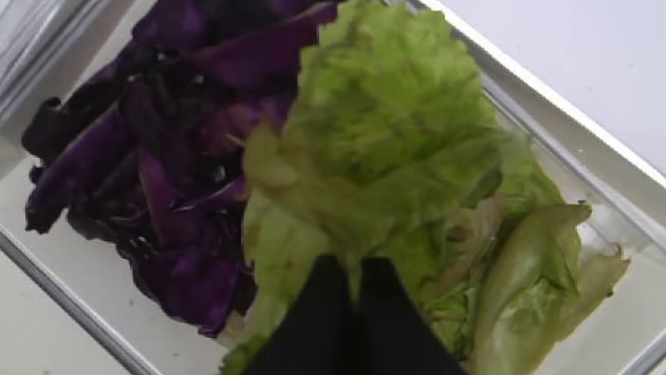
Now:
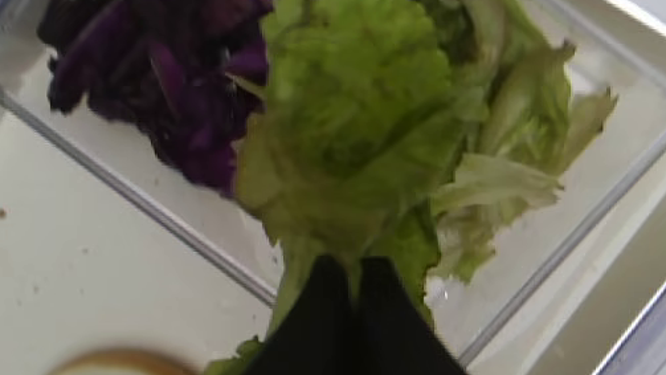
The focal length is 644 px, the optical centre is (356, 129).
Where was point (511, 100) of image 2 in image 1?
[519, 257]
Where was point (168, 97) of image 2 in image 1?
[154, 216]
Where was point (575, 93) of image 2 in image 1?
[584, 248]
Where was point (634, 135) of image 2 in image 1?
[646, 295]
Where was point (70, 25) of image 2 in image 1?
[58, 135]
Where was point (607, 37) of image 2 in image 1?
[620, 189]
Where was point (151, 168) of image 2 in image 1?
[126, 286]
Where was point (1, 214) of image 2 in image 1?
out of view
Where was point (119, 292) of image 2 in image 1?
out of view
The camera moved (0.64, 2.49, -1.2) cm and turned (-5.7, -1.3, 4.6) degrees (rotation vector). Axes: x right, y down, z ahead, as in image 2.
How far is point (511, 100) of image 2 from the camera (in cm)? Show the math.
In image 1: (519, 257)
Lens distortion: small
With the camera's turn undone = (519, 257) rotated by (5.7, 1.3, -4.6) degrees = (539, 178)
Disparity in y = 178 − 100 = 78 px
Pixels from centre = 178 − 129 = 49 px
Depth = (focal length × move down − pixels from centre × move ahead) ÷ disparity = (644 × 2.49 − 49 × (-1.2)) ÷ 78 = (1603.56 − (-58.8)) ÷ 78 = 1662.36 ÷ 78 = 21.3 cm
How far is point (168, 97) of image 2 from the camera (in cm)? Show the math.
In image 1: (154, 216)
Lens distortion: small
With the camera's turn undone = (154, 216) rotated by (5.7, 1.3, -4.6) degrees = (177, 166)
Disparity in y = 166 − 97 = 69 px
Pixels from centre = 166 − 129 = 37 px
Depth = (focal length × move down − pixels from centre × move ahead) ÷ disparity = (644 × 2.49 − 37 × (-1.2)) ÷ 69 = (1603.56 − (-44.4)) ÷ 69 = 1647.96 ÷ 69 = 23.9 cm
